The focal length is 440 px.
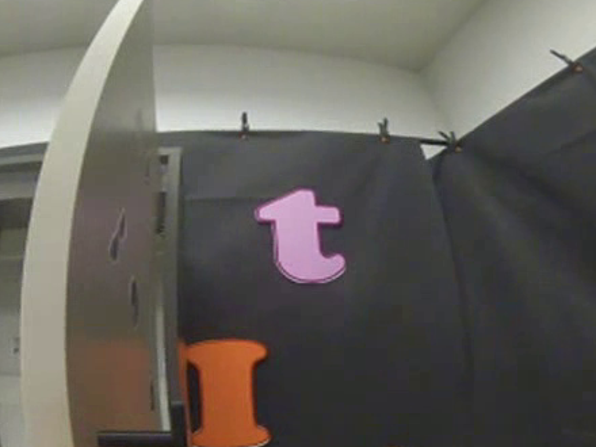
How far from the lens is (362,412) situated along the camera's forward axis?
0.909 metres

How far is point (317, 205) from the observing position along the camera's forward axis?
1148mm

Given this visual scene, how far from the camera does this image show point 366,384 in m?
0.944

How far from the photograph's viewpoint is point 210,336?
902 mm

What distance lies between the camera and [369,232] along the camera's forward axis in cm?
113.8

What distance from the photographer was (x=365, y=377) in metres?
0.952

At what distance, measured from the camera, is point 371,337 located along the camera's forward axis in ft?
3.293

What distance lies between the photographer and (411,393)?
0.956 m
